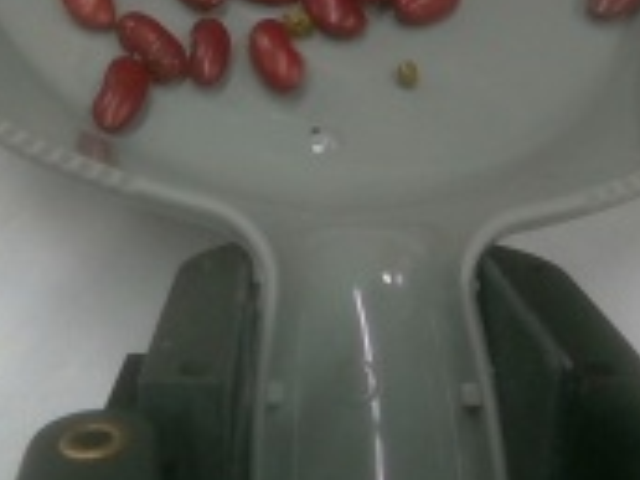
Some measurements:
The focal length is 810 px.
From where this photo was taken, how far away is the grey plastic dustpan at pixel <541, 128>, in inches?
6 in
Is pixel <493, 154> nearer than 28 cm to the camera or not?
yes
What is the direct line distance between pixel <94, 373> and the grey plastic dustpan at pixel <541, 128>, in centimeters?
9 cm
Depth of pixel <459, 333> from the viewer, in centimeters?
9 cm
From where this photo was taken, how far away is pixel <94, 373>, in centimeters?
13 cm
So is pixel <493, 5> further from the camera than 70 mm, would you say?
yes
